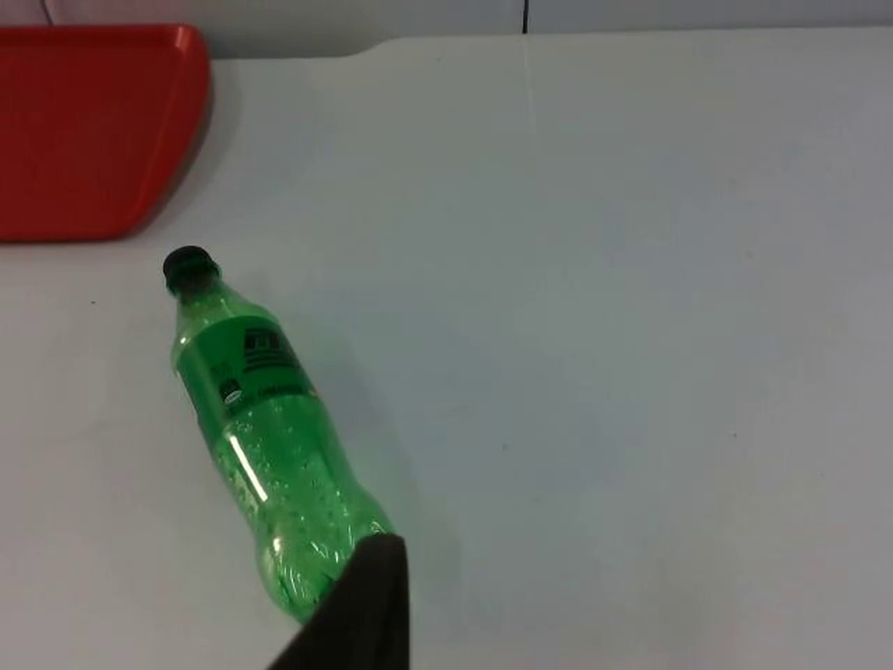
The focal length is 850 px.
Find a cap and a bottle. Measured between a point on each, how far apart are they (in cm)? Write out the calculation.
Cap: pixel (187, 264), depth ≈ 49.2 cm
Bottle: pixel (265, 425), depth ≈ 40.0 cm
Difference in the image plane ≈ 10.7 cm
Depth difference = 49.2 − 40.0 = 9.2 cm
Total distance = √(difference in the image plane² + depth difference²) = √(10.7² + 9.2²) = 14.1 cm
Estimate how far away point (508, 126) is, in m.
0.641
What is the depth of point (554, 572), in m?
0.414
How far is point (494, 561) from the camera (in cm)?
41.8
